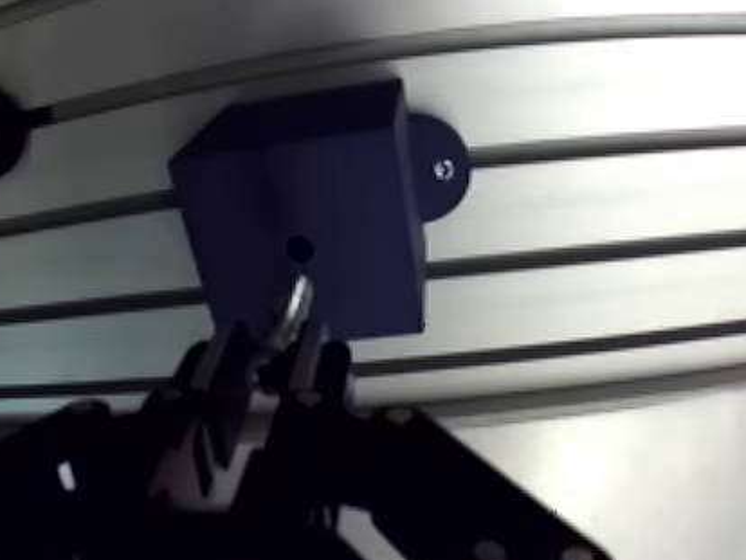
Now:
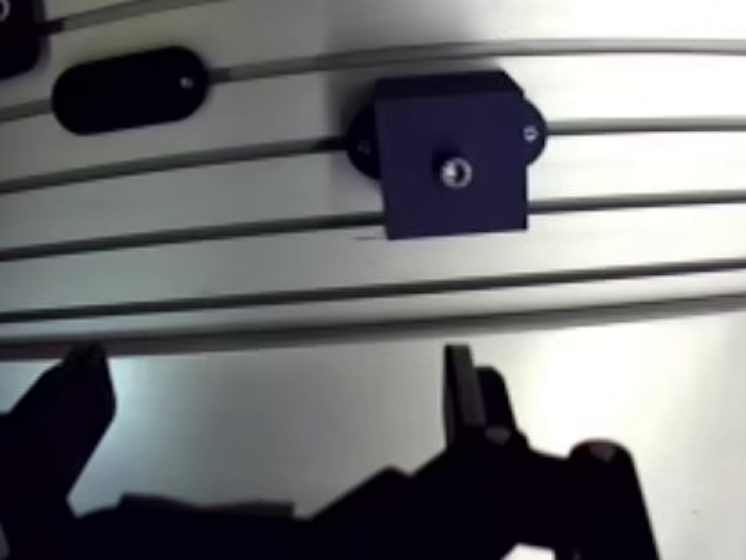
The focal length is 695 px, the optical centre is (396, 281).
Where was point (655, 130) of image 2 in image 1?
[638, 150]
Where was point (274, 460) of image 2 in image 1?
hidden
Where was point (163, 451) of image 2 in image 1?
hidden
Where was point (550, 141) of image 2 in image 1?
[477, 176]
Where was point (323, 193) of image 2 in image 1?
[180, 259]
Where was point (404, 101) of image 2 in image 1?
[217, 156]
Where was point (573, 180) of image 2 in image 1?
[517, 228]
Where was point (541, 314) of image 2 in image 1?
[488, 399]
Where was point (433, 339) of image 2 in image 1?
hidden
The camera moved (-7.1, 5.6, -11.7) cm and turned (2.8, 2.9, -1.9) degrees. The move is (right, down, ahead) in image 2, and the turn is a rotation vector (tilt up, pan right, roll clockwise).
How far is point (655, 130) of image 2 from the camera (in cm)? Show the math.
Same point in image 1: (638, 150)
Lens distortion: too large to triangulate
Depth by eye ≈ 40.9 cm
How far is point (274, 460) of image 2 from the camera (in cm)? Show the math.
Same point in image 1: hidden, so can't triangulate
Depth by eye ≈ 50.4 cm
